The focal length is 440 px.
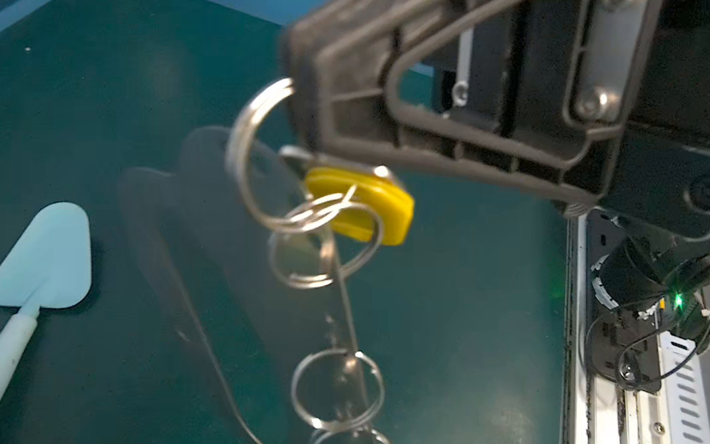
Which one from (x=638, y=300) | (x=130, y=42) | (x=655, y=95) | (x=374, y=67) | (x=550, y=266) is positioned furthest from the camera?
(x=130, y=42)

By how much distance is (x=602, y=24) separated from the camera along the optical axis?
0.292 ft

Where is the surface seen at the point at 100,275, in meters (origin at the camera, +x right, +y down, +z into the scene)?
(-0.217, 0.043, 0.412)

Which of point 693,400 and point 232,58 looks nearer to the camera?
point 693,400

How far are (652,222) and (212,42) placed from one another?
2.019 feet

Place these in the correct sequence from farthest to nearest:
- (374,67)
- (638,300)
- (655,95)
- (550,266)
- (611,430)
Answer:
(550,266) → (638,300) → (611,430) → (655,95) → (374,67)

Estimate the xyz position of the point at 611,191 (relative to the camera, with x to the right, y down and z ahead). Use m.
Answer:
(0.064, -0.007, 0.104)

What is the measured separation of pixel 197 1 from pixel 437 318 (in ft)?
1.780

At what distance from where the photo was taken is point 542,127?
0.099 meters

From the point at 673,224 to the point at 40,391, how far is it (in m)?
0.416

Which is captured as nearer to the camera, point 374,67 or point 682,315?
point 374,67

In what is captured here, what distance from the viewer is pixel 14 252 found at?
0.404 m

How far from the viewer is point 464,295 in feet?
1.426

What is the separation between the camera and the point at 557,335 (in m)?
0.421

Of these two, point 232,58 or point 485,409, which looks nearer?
point 485,409

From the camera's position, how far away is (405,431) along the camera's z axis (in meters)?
0.359

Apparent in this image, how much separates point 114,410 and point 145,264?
0.368ft

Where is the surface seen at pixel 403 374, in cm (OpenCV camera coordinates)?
(4.4, 12.5, 38.5)

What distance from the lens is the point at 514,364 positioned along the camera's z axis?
40.0cm

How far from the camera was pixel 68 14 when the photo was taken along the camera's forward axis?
2.010 ft

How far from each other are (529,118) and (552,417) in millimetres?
358

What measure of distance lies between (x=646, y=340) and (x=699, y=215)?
39.1cm

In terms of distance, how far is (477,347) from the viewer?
40.6cm
